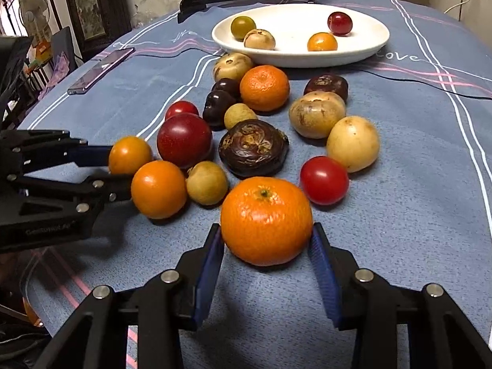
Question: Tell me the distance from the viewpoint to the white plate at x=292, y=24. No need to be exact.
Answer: The white plate at x=292, y=24 sits about 14 in away.

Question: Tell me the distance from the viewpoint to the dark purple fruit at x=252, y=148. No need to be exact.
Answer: The dark purple fruit at x=252, y=148 sits about 6 in away.

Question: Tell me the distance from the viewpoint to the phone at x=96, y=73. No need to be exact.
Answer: The phone at x=96, y=73 sits about 14 in away.

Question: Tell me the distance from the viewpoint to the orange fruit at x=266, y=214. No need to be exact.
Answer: The orange fruit at x=266, y=214 sits about 4 in away.

